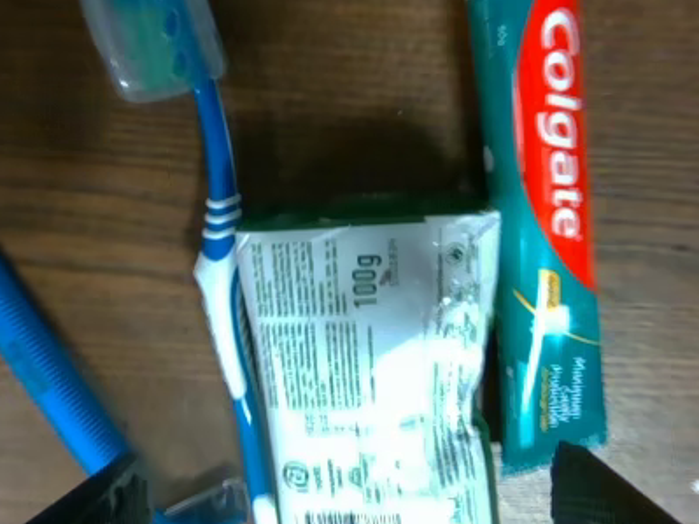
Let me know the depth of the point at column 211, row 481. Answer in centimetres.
16.3

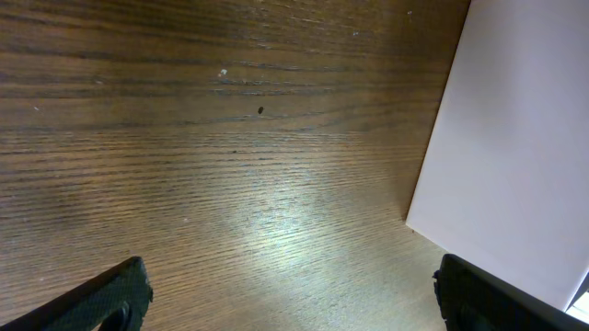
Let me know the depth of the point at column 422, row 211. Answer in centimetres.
20.0

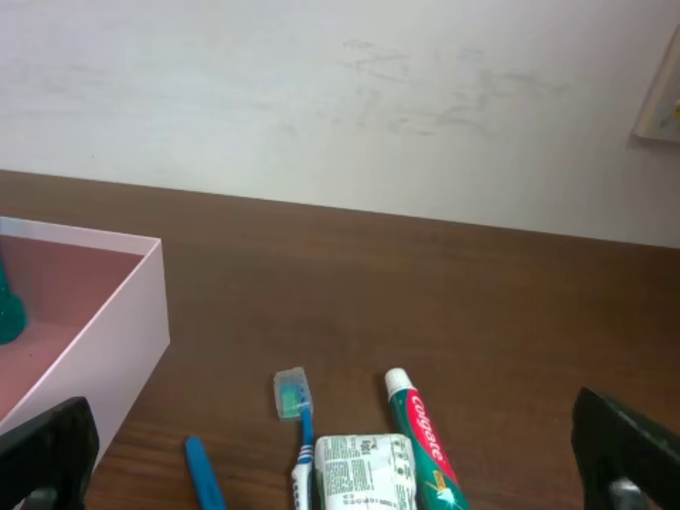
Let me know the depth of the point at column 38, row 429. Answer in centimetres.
7.4

